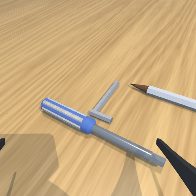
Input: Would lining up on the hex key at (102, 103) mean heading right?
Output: Yes
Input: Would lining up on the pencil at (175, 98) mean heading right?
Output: Yes
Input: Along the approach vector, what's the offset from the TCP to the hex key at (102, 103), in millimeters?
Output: ~66 mm
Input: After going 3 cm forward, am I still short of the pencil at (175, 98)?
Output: Yes
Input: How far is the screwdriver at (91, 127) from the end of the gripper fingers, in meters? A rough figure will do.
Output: ~0.03 m
